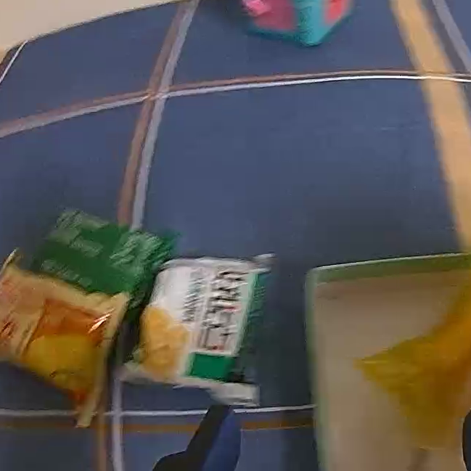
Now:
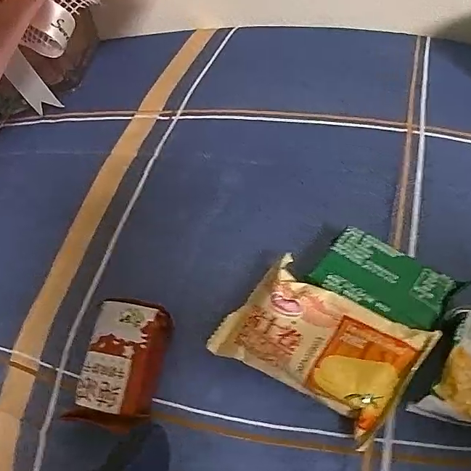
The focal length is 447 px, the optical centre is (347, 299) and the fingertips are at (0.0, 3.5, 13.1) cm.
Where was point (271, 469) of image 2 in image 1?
[29, 453]
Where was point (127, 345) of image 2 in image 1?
out of view
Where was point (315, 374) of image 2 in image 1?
[27, 357]
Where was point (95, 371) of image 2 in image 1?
out of view
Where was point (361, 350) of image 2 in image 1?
[58, 328]
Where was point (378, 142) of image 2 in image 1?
[118, 118]
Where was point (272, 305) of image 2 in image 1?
out of view
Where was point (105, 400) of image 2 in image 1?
out of view
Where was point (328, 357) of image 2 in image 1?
[35, 340]
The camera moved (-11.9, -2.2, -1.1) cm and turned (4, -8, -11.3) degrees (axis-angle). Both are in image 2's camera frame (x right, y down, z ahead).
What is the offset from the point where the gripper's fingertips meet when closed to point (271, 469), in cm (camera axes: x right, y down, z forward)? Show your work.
Match in image 1: (29, 453)
Lens distortion: too large to triangulate
Depth ≈ 21.2 cm
Right of the camera ≈ -3.8 cm
Down from the camera ≈ 8.5 cm
Offset = (right, down, depth) − fingertips = (-3.8, 8.5, 21.2) − (0.0, 3.5, 13.1) = (-3.8, 5.0, 8.1) cm
If I closed now, would that point be between the fingertips? no
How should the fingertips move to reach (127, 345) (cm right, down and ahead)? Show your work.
Match in image 1: out of view, so can't triangulate
Depth ≈ 21.6 cm
Right of the camera ≈ -11.7 cm
Down from the camera ≈ 2.4 cm
Offset = (right, down, depth) − fingertips = (-11.7, 2.4, 21.6) − (0.0, 3.5, 13.1) = (-11.7, -1.1, 8.5) cm
If I closed now, would that point be between the fingertips? no
